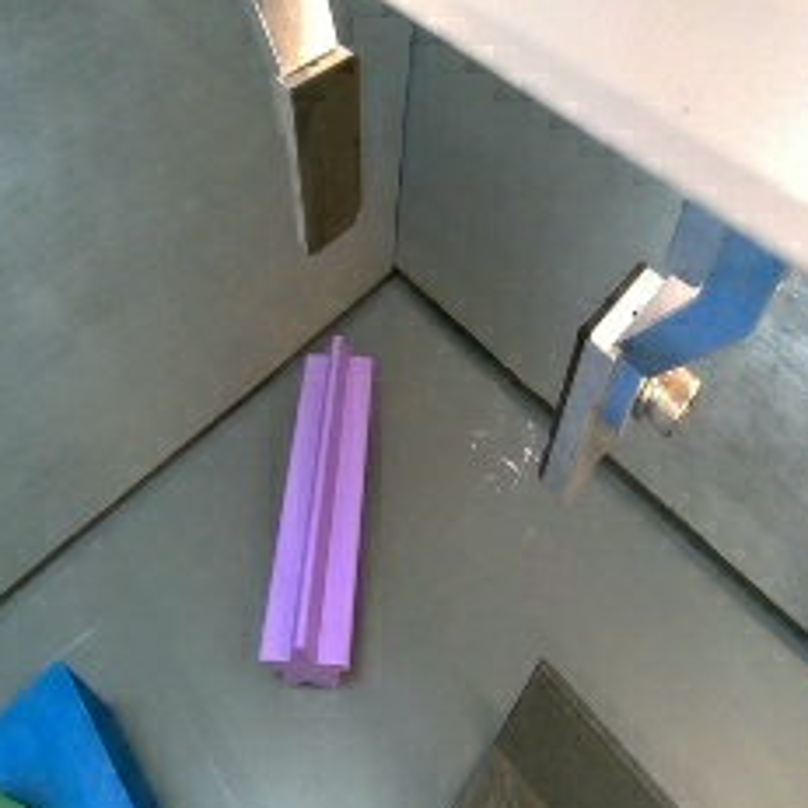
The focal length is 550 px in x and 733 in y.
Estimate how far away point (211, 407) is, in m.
0.350
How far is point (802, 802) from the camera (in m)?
0.255
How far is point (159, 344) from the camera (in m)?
0.330
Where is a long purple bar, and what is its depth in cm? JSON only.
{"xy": [309, 631], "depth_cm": 25.4}
